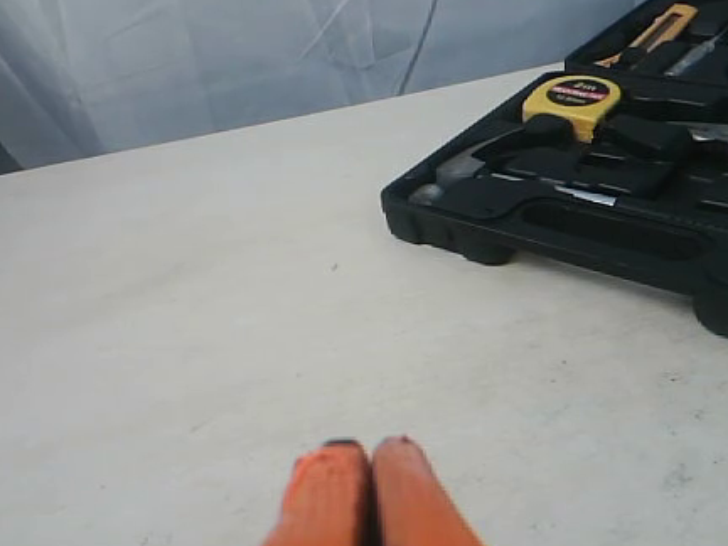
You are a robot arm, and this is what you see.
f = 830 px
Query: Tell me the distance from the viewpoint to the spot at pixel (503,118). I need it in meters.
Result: 0.545 m
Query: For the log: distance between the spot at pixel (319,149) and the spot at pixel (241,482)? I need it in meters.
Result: 0.327 m
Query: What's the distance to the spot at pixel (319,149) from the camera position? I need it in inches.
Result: 24.9 in
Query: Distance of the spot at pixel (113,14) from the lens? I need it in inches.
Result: 27.1 in
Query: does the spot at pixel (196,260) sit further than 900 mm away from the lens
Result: no
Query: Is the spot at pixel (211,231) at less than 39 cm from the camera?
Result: no
